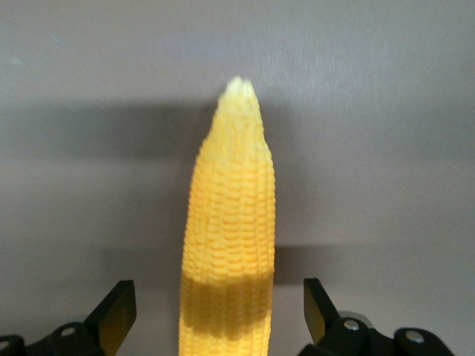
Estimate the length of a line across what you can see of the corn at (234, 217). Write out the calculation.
Physical size ~ 4.2 cm
Endpoints: (188, 215), (274, 220)
Apparent size = sqrt((274 - 188)**2 + (220 - 215)**2) = 86 px
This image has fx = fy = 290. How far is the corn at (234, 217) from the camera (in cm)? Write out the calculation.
Depth = focal length * physical size / apparent size = 290 * 4.2 / 86 = 14.2 cm
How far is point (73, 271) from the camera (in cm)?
16.7
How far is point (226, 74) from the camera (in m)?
0.137
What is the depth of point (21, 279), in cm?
16.9
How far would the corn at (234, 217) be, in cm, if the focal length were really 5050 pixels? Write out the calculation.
Depth = focal length * physical size / apparent size = 5050 * 4.2 / 86 = 246.6 cm
